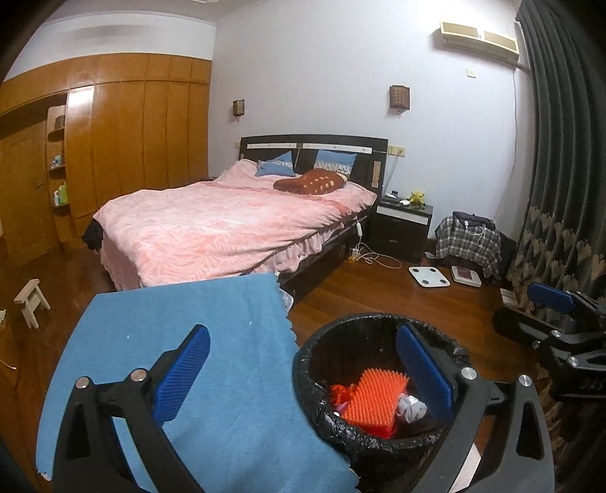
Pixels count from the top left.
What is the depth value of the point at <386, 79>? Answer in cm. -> 167.1 centimeters.
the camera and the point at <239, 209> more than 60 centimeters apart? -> Yes.
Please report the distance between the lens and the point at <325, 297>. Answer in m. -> 1.429 meters.
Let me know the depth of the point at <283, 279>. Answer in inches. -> 44.7 inches.
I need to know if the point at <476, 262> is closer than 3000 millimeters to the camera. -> Yes.
